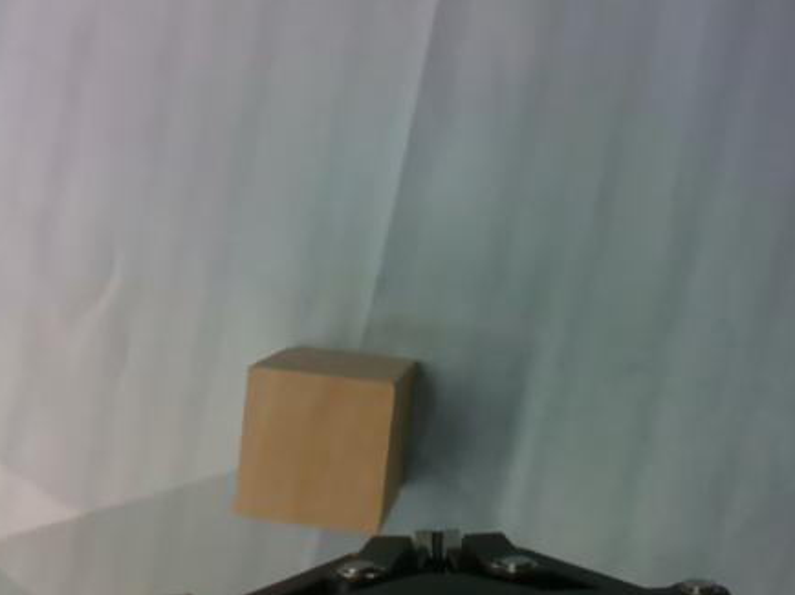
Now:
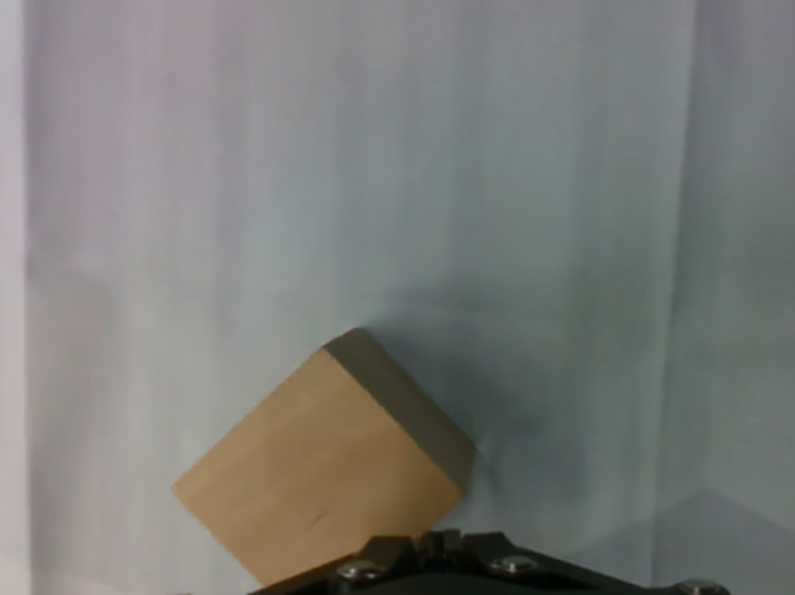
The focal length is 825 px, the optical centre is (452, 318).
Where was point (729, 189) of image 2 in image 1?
[421, 196]
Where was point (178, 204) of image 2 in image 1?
[7, 153]
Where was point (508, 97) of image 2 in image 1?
[262, 104]
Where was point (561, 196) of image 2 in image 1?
[296, 185]
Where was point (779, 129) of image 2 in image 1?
[462, 155]
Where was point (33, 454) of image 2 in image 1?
out of view
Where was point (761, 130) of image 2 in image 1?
[448, 154]
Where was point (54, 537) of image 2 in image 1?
out of view
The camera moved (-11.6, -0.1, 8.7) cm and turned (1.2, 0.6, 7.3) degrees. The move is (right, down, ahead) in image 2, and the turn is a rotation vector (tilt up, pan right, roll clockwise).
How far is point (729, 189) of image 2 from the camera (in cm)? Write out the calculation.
In image 1: (421, 196)
Lens distortion: small
Without the rotation = (421, 196) rotated by (-1.2, -0.6, -7.3) degrees = (398, 219)
Disparity in x = 398 - 729 = -331 px
Pixels from centre = 398 - 452 = -54 px
Depth = (focal length * move right - pixels from centre * move ahead) / disparity = (825 * (-11.6) - (-54) * 8.7) / (-331) = (-9570 - (-469.8)) / (-331) = -9100.2 / (-331) = 27.5 cm
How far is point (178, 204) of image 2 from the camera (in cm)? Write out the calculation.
In image 1: (7, 153)
Lens distortion: small
Without the rotation = (7, 153) rotated by (-1.2, -0.6, -7.3) degrees = (-19, 228)
Disparity in x = -19 - 178 = -197 px
Pixels from centre = -19 - 452 = -471 px
Depth = (focal length * move right - pixels from centre * move ahead) / disparity = (825 * (-11.6) - (-471) * 8.7) / (-197) = (-9570 - (-4097.7)) / (-197) = -5472.3 / (-197) = 27.8 cm
